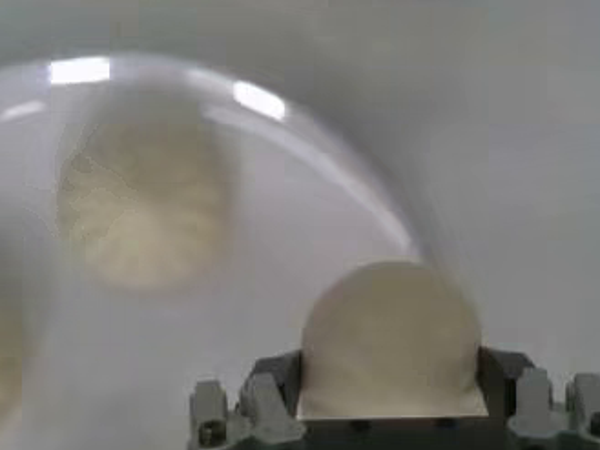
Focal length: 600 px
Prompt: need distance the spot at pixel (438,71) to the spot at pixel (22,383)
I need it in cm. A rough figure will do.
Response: 28

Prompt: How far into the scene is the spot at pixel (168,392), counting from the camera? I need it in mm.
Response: 319

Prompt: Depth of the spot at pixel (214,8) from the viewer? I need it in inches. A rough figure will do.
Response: 13

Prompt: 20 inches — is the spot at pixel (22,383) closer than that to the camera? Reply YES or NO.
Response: YES

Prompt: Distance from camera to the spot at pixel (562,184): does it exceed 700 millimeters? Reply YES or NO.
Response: NO

